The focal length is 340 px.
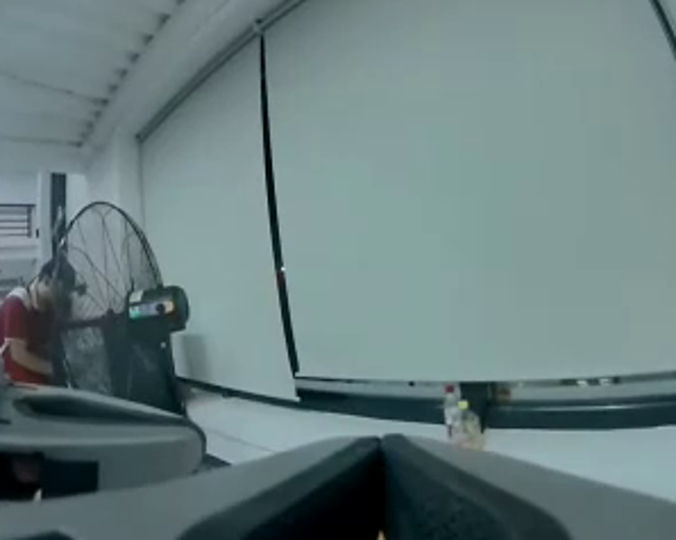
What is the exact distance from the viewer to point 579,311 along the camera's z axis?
93.3cm

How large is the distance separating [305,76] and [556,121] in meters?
1.203

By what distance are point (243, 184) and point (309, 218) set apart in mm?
567

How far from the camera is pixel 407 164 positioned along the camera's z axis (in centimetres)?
128.3

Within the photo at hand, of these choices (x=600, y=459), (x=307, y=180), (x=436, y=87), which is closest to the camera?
(x=600, y=459)

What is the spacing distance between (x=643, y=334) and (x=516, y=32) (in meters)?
1.113

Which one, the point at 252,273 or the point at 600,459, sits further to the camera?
the point at 252,273

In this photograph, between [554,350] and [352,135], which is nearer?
[554,350]

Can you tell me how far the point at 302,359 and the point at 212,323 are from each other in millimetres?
847

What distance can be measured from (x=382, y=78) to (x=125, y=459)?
4.989ft

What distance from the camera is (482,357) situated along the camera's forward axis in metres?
1.144

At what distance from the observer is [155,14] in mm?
1935

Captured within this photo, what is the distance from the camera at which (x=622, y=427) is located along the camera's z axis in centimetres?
91.3

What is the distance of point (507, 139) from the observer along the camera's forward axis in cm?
104.2

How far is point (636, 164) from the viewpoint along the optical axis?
0.794m

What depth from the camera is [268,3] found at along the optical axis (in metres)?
1.665

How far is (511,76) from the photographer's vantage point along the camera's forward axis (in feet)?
3.309

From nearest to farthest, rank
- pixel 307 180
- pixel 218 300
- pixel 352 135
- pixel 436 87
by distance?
pixel 436 87
pixel 352 135
pixel 307 180
pixel 218 300

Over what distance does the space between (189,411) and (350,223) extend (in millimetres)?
1794

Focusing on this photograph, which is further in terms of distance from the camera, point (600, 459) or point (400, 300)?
point (400, 300)

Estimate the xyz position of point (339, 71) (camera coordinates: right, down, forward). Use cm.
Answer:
(-0.9, -91.8, 146.3)

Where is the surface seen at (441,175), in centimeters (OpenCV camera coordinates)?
(37.6, -34.9, 120.0)

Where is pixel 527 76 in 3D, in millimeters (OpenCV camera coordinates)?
(633, -670, 974)
